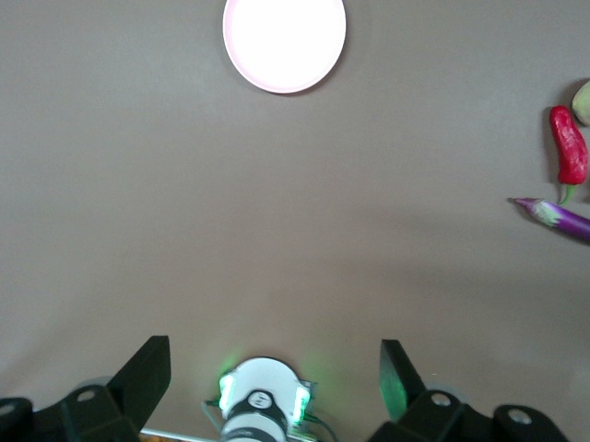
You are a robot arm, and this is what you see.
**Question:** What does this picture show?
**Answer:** It shows a pale grayish surface with a white round plate-like object, a red pepper and a purple eggplant-like item at the right, and two dark gripper fingers at the bottom.

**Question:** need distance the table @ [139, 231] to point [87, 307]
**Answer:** About 21.4 centimetres.

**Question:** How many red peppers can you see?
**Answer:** There is one red pepper.

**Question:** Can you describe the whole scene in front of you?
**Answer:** You are looking at a mostly empty, smooth grayish surface with a bright white round object at the top and a few vegetable-like items along the right edge. Your two black gripper fingers reach in from the bottom corners. Between them, at the bottom, is a white and dark device with glowing green lights and cables.

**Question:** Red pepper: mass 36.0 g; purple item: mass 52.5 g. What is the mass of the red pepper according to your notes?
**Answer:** 36.0 g

